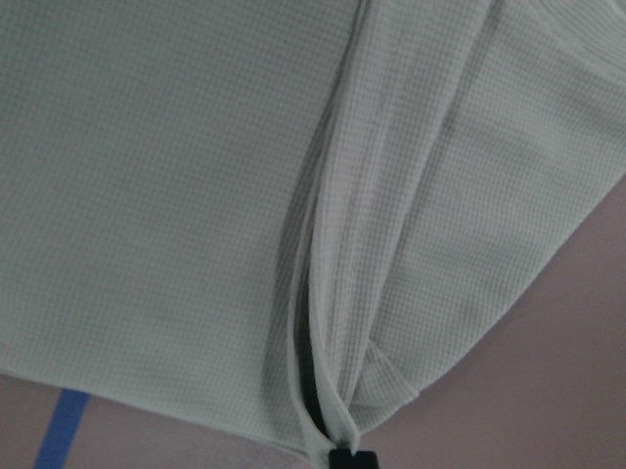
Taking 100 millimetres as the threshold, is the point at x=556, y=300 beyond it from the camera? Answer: yes
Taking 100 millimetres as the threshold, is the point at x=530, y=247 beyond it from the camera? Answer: yes
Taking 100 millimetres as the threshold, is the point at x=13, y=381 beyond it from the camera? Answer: yes
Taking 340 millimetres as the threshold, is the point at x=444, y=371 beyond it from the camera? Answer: no
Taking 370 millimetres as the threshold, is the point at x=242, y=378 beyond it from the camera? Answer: no
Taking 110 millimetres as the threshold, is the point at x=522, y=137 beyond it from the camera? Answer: yes
